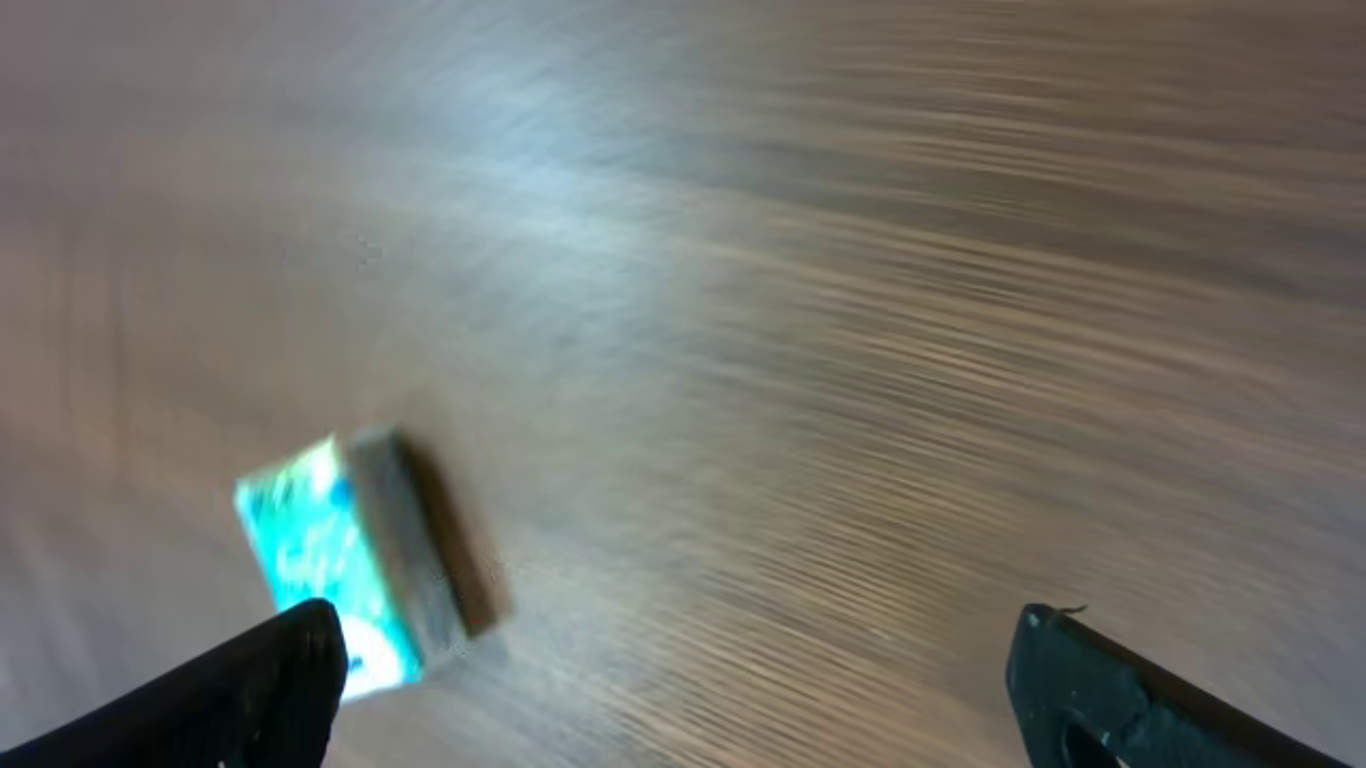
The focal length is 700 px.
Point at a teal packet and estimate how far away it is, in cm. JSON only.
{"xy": [329, 508], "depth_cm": 20.2}
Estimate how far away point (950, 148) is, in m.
0.146
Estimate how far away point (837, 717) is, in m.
0.170
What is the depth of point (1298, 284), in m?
0.125
